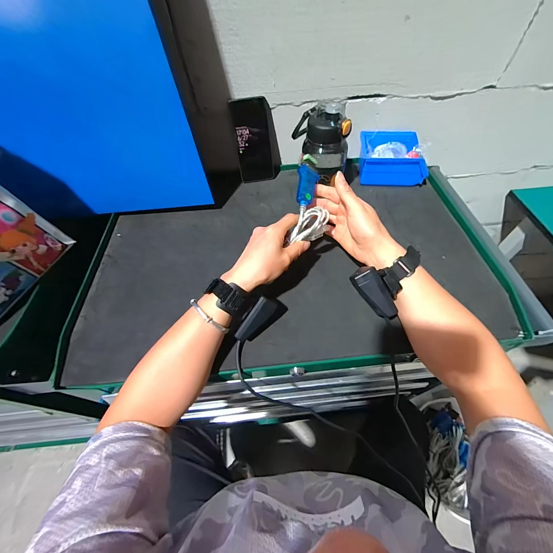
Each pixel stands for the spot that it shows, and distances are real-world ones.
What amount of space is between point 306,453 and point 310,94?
48.23 inches

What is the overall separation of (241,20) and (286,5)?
0.241 ft

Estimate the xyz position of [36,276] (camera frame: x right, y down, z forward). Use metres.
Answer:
(-0.415, 0.001, 0.462)

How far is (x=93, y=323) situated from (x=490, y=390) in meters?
0.565

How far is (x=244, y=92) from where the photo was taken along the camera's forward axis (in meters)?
0.488

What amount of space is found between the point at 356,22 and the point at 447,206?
1.199 feet

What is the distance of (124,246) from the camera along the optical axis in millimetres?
516

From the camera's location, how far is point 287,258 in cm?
35.8

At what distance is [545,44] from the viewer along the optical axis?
457 millimetres

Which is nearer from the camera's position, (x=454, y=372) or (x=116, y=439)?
(x=116, y=439)

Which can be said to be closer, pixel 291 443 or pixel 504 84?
pixel 504 84

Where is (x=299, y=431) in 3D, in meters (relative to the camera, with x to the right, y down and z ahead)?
(0.100, 0.655, 1.085)

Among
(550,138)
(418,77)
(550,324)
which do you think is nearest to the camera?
(550,324)

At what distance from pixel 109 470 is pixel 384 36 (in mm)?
718

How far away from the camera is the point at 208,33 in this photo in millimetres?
432

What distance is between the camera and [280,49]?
0.443 m

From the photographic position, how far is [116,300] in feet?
1.465

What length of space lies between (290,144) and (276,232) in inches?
13.02

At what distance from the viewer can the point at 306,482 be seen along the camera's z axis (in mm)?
327

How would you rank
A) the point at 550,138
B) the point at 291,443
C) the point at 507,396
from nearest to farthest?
the point at 507,396 → the point at 550,138 → the point at 291,443

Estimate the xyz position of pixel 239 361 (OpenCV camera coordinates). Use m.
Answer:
(-0.051, 0.120, 0.364)

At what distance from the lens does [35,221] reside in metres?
0.435
